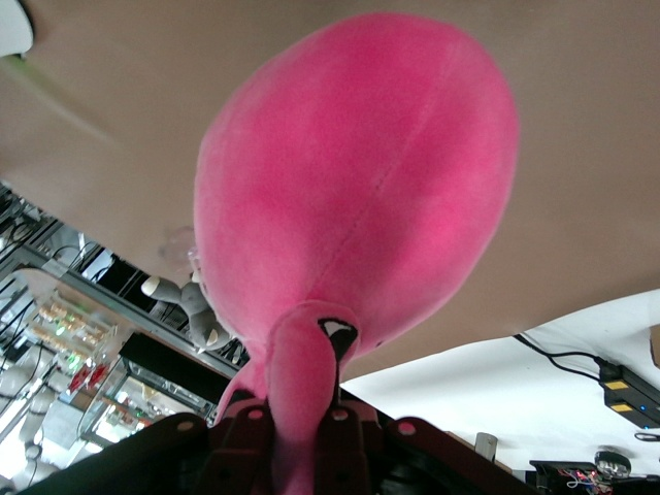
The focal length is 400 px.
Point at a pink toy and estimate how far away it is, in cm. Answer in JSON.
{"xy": [356, 169], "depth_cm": 17.4}
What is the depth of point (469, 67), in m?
0.194
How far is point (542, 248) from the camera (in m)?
0.540
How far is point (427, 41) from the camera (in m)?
0.193
